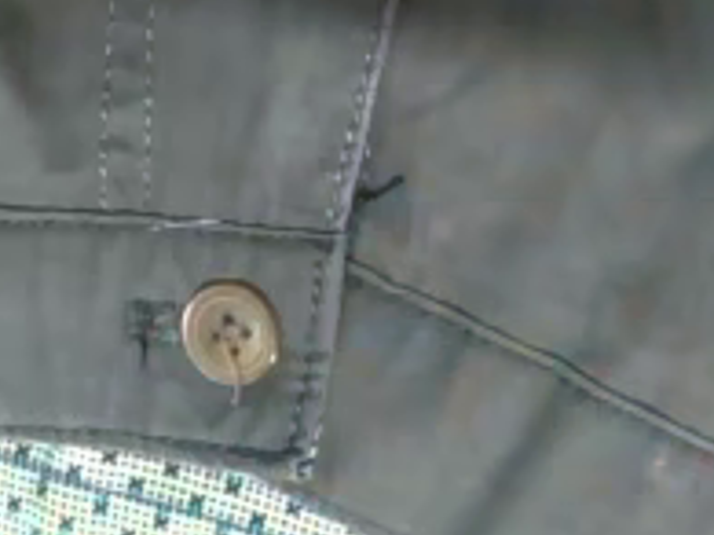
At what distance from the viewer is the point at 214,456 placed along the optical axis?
189 mm

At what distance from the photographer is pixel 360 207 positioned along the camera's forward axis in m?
0.179

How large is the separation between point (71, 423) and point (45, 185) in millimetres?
39

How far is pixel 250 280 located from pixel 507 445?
4.6cm

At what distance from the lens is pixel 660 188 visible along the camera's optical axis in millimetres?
175

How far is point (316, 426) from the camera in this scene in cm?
18.7

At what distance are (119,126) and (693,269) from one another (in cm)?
8.7

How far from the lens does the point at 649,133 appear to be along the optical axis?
0.173 meters

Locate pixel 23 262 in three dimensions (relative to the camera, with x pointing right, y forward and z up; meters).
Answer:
(-0.053, 0.184, 0.001)

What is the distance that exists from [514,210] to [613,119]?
1.9 cm

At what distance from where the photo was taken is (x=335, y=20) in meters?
0.172

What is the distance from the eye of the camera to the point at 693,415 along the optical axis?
0.183m

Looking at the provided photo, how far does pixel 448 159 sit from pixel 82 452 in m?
0.075

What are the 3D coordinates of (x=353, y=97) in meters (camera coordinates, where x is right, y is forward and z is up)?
(-0.001, 0.175, 0.025)

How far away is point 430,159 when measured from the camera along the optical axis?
17.6cm

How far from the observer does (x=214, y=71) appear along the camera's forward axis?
0.175 m

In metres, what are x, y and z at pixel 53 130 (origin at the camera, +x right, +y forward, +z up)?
(-0.047, 0.179, 0.021)

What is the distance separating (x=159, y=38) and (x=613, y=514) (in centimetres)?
10.0
